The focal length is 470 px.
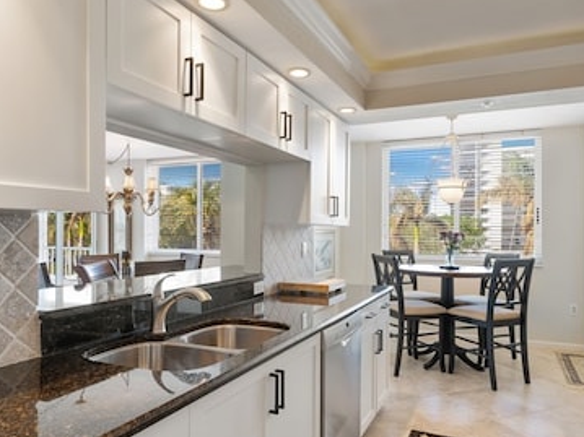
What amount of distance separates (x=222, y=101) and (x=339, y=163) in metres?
1.63

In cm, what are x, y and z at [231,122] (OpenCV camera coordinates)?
(-27, -43, 214)

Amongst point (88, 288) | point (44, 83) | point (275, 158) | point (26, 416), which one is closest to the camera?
point (26, 416)

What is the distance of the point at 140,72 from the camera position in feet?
5.30

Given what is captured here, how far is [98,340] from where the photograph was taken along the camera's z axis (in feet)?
5.64

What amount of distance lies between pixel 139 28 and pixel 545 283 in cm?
504

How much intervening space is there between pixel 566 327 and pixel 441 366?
5.96ft

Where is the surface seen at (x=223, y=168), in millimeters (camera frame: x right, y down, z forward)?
(-454, -332, 3155)

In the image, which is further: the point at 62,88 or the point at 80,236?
the point at 80,236

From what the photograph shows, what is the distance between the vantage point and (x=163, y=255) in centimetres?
710

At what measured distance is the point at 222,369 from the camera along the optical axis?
4.53 feet

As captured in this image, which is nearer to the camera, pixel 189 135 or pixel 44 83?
pixel 44 83

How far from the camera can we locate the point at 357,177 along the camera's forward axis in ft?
20.0

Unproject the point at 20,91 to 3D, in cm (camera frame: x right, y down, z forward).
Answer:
(-69, -32, 123)

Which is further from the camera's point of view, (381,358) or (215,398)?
(381,358)

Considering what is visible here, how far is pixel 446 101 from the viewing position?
3.21m

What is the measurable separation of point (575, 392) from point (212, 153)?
3.42 m

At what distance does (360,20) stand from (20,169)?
208 cm

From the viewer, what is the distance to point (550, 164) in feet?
17.0

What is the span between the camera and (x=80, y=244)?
559cm

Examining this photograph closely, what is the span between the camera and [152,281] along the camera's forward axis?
2.42m

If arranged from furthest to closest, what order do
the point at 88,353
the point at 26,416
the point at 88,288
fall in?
the point at 88,288, the point at 88,353, the point at 26,416

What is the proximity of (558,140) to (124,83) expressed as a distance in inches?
198
